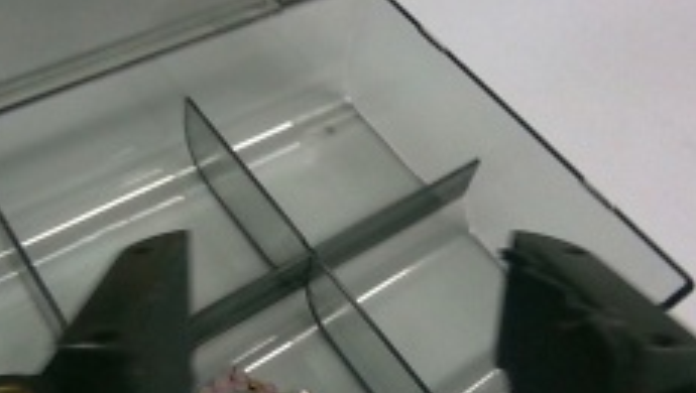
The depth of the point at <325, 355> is 17 centimeters.
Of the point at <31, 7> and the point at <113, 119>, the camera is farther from the point at <31, 7>.
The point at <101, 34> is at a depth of 23 centimeters.
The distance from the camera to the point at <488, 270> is 20 centimeters.
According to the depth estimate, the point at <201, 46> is 18 centimeters from the camera.
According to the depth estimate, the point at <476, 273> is 20 centimeters from the camera.
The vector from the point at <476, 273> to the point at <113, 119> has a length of 11 centimeters.
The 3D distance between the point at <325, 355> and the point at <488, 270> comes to 6 centimeters.
